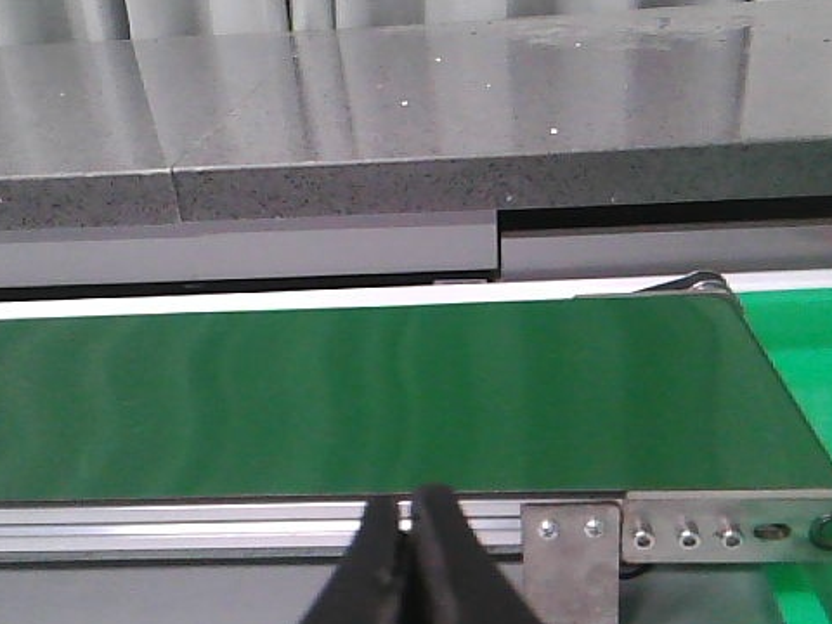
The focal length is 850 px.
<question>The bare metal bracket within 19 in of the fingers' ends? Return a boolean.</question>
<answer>true</answer>
